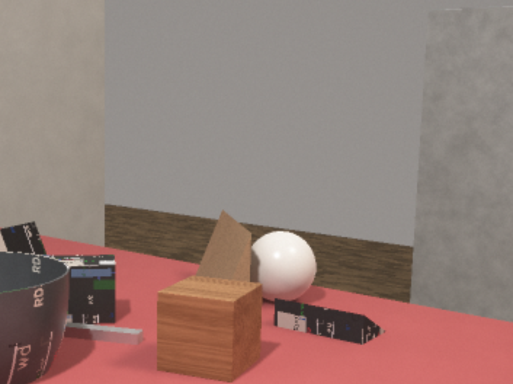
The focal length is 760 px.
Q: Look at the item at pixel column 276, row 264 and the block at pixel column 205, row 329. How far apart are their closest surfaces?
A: 13.1 cm
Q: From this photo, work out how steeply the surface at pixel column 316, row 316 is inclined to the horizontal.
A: 90°
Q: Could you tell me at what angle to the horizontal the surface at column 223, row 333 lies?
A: 90°
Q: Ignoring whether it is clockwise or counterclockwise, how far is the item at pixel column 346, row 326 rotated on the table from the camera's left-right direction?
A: 33°
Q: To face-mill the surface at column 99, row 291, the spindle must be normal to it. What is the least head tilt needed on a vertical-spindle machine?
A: 90°
